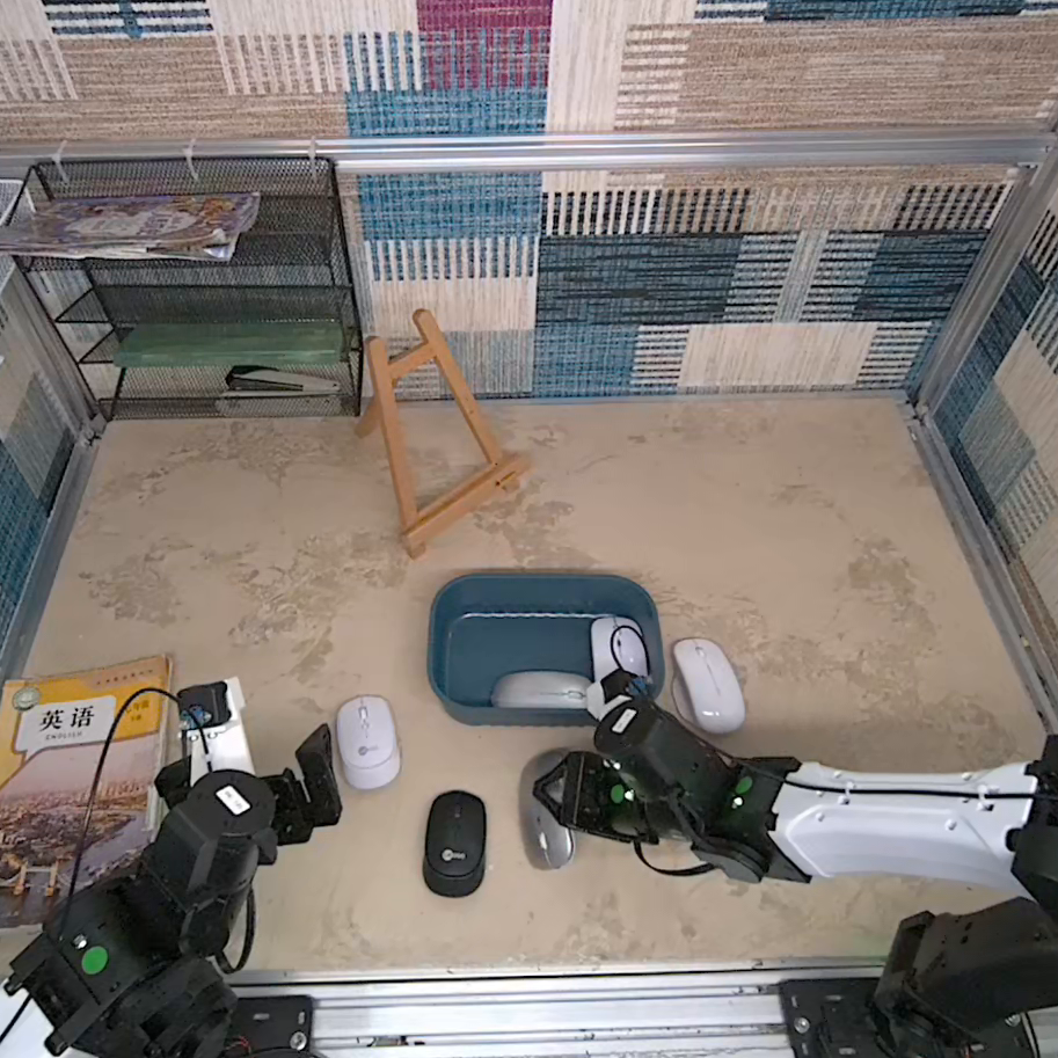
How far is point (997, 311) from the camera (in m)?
1.105
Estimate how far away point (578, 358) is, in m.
1.216
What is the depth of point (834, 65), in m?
0.903
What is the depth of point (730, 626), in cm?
100.8
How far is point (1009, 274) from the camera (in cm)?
107.2
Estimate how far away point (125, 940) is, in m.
0.546
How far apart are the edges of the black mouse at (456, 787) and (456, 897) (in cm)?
10.2
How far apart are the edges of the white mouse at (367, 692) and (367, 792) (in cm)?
10.0
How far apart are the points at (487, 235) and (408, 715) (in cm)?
57.0
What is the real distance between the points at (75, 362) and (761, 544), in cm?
84.4
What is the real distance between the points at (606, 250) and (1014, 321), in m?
0.502
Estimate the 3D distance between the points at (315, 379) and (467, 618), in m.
0.351
